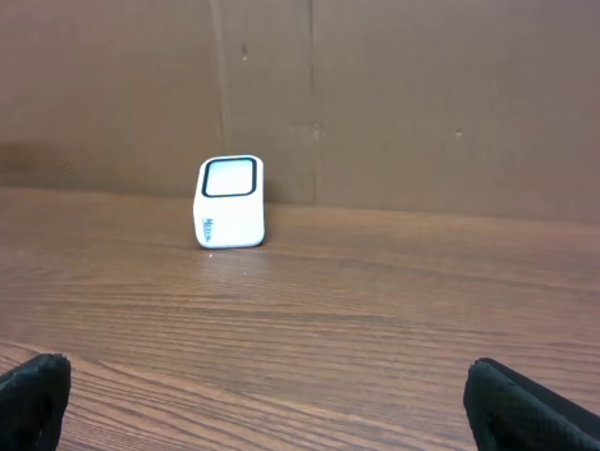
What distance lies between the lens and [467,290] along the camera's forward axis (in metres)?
0.44

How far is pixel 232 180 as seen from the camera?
0.55 m

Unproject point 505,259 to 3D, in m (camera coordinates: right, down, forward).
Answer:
(0.235, 0.039, 0.492)

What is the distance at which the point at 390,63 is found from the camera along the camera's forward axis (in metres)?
0.55

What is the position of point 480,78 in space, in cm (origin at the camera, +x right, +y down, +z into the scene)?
(22.2, -18.1, 52.7)

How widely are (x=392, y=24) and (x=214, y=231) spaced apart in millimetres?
341

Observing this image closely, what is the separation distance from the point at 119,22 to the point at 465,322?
2.061 feet

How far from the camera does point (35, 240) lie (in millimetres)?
582

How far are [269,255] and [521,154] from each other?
34.8 centimetres

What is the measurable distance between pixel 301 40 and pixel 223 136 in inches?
7.42

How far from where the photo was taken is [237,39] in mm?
581

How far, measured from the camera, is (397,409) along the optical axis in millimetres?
307

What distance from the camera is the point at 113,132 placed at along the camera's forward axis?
70.7 centimetres

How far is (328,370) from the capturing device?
0.34m

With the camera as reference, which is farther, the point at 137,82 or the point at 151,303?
the point at 137,82

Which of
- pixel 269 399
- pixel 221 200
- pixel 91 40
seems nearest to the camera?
pixel 269 399

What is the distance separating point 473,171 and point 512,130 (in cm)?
6.7

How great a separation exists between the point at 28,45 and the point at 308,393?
0.74m

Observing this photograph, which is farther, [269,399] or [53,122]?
[53,122]

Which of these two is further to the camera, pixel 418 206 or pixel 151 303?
pixel 418 206

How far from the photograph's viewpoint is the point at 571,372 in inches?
13.23

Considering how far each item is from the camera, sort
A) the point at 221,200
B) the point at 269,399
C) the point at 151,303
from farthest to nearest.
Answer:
the point at 221,200
the point at 151,303
the point at 269,399

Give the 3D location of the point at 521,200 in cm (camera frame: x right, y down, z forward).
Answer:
(29.6, -3.3, 57.8)
